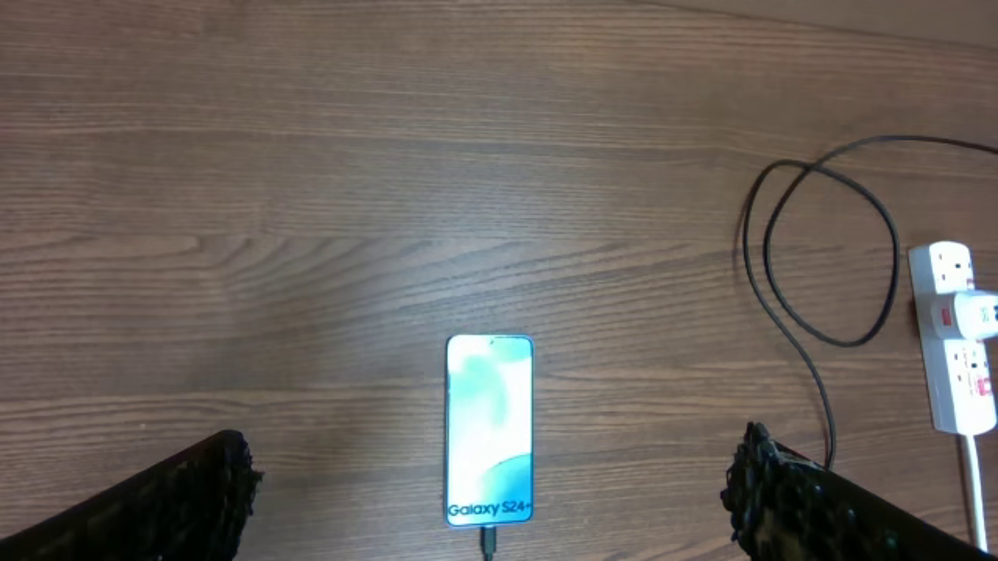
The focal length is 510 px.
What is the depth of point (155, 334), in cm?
38.8
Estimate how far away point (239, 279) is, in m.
0.406
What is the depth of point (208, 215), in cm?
40.6
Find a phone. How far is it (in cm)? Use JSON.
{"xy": [490, 359], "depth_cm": 43.9}
